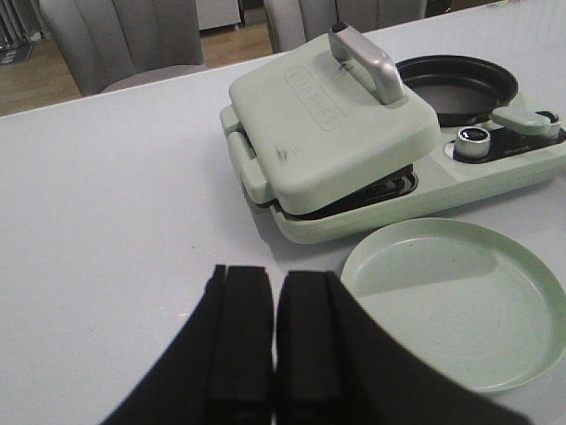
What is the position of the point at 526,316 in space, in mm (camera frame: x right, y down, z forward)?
(203, 87, 387)

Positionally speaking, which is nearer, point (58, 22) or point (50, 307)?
point (50, 307)

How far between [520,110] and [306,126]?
221 mm

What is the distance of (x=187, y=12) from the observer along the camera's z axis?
5.045 ft

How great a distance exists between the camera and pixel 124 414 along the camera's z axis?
6.6 centimetres

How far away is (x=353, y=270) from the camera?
1.420ft

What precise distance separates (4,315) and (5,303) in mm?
16

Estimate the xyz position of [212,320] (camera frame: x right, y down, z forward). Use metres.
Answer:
(-0.014, 0.021, 0.091)

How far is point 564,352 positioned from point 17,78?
352.6cm

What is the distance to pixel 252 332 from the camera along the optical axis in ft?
0.29

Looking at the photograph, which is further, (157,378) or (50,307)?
(50,307)

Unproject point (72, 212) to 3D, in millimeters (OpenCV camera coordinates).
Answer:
(-262, -1, 572)

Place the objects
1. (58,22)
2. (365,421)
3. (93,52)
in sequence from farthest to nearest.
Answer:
(93,52), (58,22), (365,421)

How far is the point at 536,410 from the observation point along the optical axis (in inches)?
13.13

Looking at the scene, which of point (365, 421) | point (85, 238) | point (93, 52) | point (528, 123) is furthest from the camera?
point (93, 52)

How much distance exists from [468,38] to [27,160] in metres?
0.80

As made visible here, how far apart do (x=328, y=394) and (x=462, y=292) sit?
370 mm

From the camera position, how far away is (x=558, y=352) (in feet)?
1.15

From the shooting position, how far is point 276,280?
0.45 m

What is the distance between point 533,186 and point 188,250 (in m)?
0.39

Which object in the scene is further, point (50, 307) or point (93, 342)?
point (50, 307)

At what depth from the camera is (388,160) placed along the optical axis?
0.41 metres

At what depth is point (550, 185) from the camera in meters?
0.52
